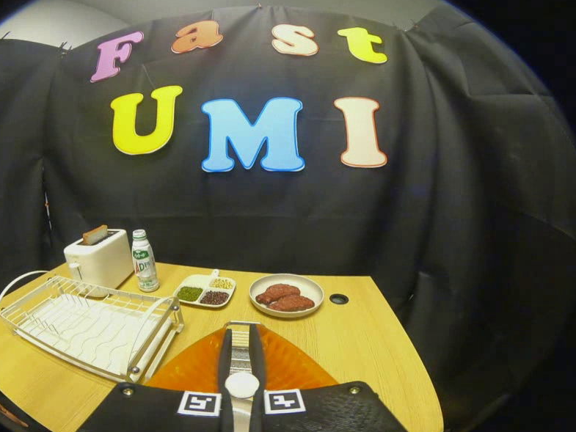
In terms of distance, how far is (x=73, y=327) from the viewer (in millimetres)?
325

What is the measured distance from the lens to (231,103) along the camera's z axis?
29.21 inches

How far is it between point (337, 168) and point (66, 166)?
1.135 metres

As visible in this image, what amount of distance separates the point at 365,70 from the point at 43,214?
1.602 m

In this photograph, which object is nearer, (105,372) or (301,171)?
(105,372)

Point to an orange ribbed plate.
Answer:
(291, 367)

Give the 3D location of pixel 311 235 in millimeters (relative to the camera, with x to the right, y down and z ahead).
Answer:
(84, 75, 842)

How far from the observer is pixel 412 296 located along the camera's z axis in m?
0.838

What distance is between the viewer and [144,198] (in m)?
0.777

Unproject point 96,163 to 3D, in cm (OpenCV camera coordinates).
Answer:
(-75.4, -27.1, 72.6)

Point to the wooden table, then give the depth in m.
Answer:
[378, 370], 0.348 m

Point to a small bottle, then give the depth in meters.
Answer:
(145, 260), 0.553 meters

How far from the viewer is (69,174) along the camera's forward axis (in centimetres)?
71.4

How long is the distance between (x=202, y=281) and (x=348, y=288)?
18.00 inches

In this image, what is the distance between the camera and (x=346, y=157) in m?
0.796

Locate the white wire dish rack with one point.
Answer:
(92, 324)

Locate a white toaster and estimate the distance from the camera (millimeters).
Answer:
(100, 258), 478 millimeters

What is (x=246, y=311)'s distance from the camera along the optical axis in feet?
1.837

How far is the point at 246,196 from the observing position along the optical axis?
80.6cm

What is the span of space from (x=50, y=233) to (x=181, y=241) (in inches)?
30.37
